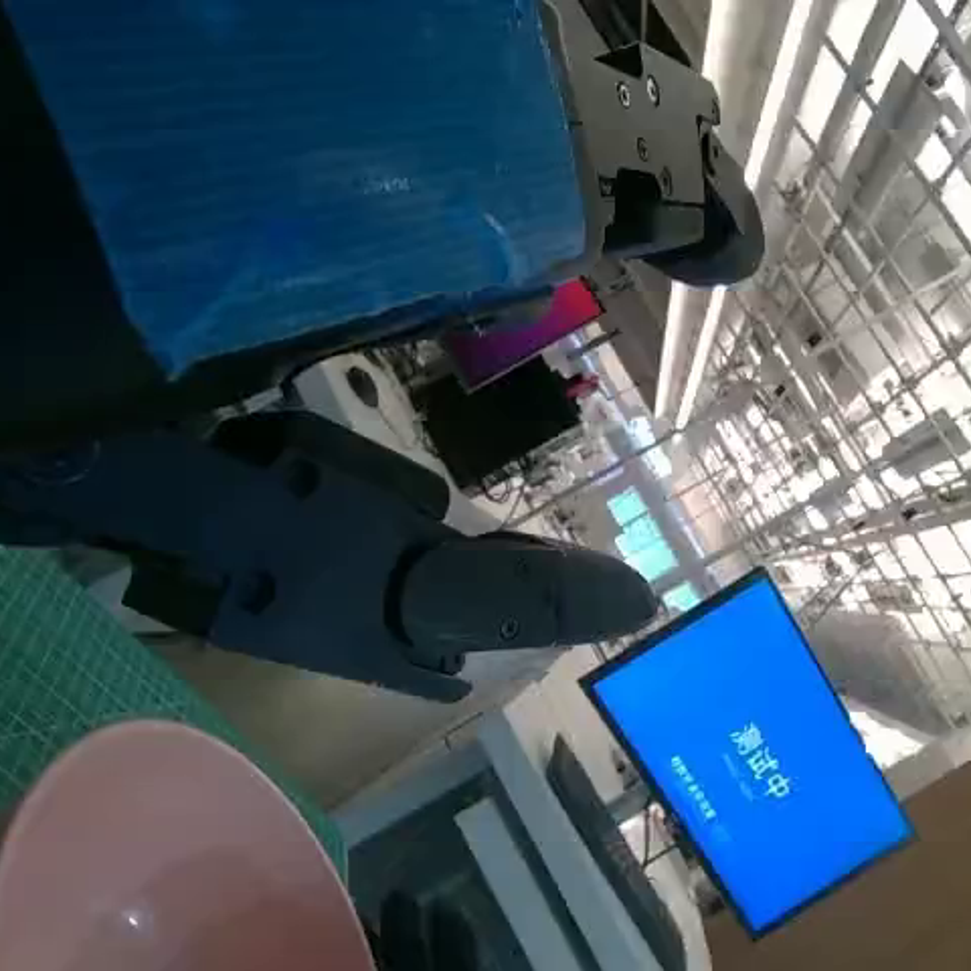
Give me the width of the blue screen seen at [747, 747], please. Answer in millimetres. 316 millimetres
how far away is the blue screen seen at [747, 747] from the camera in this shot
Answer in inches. Roughly 47.7 inches.
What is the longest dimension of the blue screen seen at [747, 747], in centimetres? 48.7 centimetres end to end.
